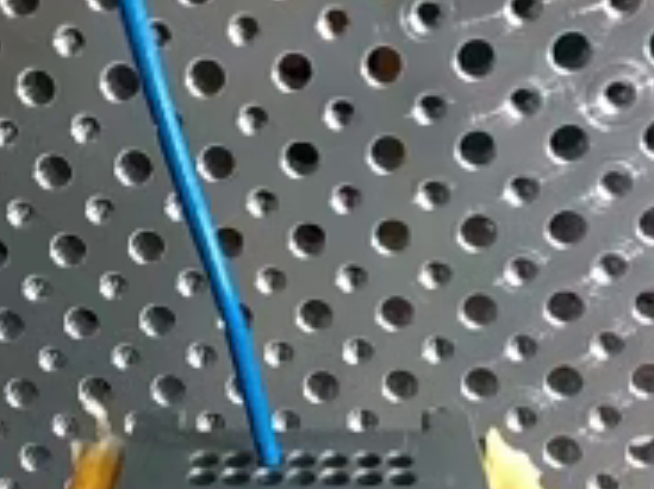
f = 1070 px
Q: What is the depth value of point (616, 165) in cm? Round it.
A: ~25 cm
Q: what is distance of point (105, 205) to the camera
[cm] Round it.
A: ~27 cm
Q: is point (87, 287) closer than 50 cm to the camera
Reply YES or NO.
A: YES
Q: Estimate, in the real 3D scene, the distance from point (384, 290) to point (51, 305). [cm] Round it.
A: ~8 cm
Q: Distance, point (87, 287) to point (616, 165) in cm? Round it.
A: ~13 cm
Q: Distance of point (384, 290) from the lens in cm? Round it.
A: ~26 cm
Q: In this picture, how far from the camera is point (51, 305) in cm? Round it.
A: ~27 cm
